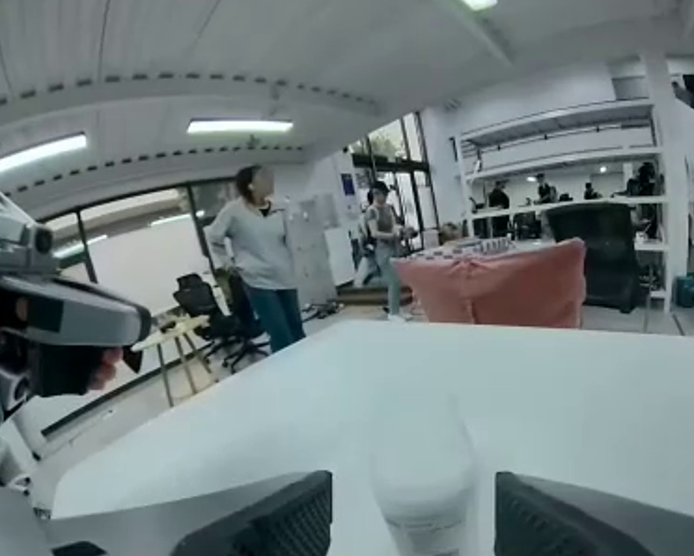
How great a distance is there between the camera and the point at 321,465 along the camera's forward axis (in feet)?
0.729

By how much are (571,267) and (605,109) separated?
97.12 inches

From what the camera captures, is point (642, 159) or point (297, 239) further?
point (297, 239)

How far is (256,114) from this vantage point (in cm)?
369.9

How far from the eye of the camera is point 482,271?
2.391 feet

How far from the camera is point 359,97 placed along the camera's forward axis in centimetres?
375.8

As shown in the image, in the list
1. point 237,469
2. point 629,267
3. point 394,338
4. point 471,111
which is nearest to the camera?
point 237,469

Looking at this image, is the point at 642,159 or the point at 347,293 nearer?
the point at 642,159

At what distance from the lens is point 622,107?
1629 mm

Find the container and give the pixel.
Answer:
[428,514]

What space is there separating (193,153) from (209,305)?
2629 mm

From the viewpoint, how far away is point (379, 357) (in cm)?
39.8

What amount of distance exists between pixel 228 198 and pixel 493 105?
24.159 feet

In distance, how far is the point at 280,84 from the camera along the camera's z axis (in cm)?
309.5

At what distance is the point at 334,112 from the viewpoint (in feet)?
12.979

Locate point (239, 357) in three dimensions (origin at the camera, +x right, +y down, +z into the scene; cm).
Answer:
(-125.1, 86.3, 314.9)

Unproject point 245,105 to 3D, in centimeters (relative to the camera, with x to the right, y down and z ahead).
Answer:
(-127.6, -210.4, 332.1)

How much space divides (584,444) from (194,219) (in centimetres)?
532.9
